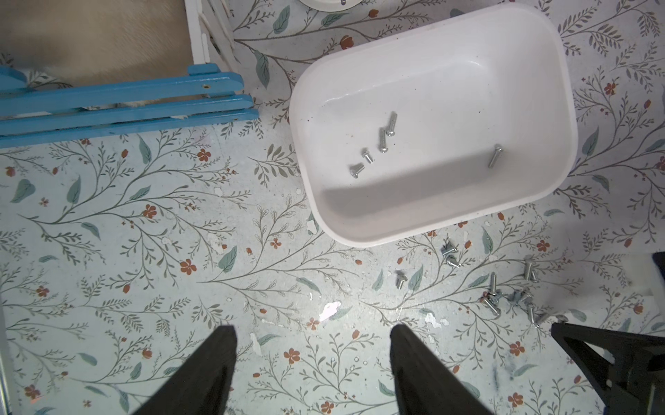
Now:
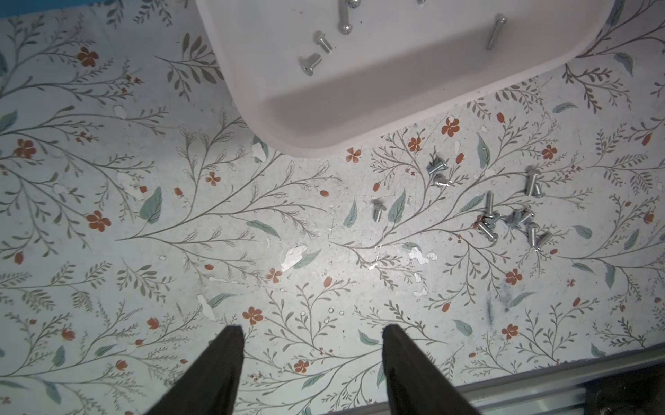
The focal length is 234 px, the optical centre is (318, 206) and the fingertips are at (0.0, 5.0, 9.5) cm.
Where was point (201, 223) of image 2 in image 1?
[261, 276]
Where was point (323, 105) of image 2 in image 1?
[363, 198]
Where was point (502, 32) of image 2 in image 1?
[500, 157]
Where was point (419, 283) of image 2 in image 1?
[433, 344]
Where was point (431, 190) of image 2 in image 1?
[444, 267]
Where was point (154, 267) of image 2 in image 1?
[221, 306]
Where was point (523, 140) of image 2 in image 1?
[520, 234]
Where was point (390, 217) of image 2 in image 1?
[409, 286]
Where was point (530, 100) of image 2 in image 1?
[525, 205]
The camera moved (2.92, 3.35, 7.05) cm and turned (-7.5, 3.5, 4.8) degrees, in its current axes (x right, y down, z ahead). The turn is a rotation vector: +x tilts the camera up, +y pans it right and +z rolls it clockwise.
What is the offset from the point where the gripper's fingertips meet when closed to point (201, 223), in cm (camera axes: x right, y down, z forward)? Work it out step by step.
Match in image 1: (261, 276)
Lens distortion: small
Corrected for the turn = (261, 276) rotated by (7.5, -3.5, -4.8) degrees = (252, 250)
Shift in x = 252 − 201 = 51 px
Pixels from centre = 252 − 318 = -66 px
Depth = (focal length × move right − pixels from centre × move ahead) / shift = (234 × 2.92 − (-66) × 7.05) / 51 = (683.28 − (-465.3)) / 51 = 1148.58 / 51 = 22.5 cm
Right of the camera = (x − centre x) × depth / focal length = (201 − 318) × 22.5 / 234 = -11.2 cm
Down from the camera = (y − centre y) × depth / focal length = (223 − 206) × 22.5 / 234 = 1.6 cm
Offset = (right, down, depth) − fingertips = (-11.2, 1.6, 22.5) − (0.0, 5.0, 9.5) = (-11.2, -3.4, 13.0) cm
If I closed now, would that point be between the fingertips? no
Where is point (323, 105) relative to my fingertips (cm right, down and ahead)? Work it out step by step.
Match in image 1: (363, 198)
Lens distortion: small, but non-square pixels can throw off triangulation
Estimated depth ≈ 20.3 cm
Right of the camera ≈ 0.5 cm
Down from the camera ≈ -8.2 cm
Offset = (right, down, depth) − fingertips = (0.5, -8.2, 20.3) − (0.0, 5.0, 9.5) = (0.5, -13.2, 10.8) cm
If I closed now, would that point be between the fingertips? no
